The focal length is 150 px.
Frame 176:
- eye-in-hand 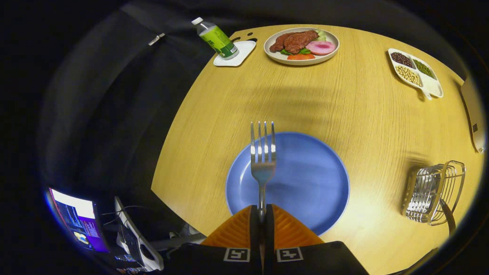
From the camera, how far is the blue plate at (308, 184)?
Around 23.3 cm
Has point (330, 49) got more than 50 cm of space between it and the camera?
No
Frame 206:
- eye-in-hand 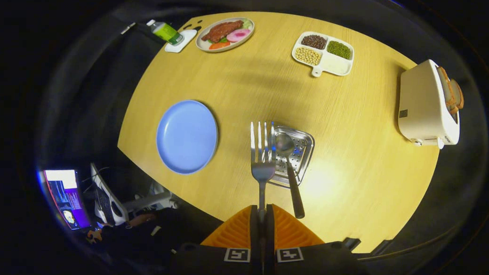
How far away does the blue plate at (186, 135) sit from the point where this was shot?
Around 42.2 cm
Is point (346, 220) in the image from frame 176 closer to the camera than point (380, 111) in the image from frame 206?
Yes
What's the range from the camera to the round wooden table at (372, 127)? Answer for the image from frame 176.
Around 21.0 cm
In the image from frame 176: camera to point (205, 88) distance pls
Around 47.9 cm
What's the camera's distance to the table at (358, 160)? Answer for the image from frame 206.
Around 28.1 cm
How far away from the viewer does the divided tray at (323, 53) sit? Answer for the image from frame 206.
Around 32.3 cm
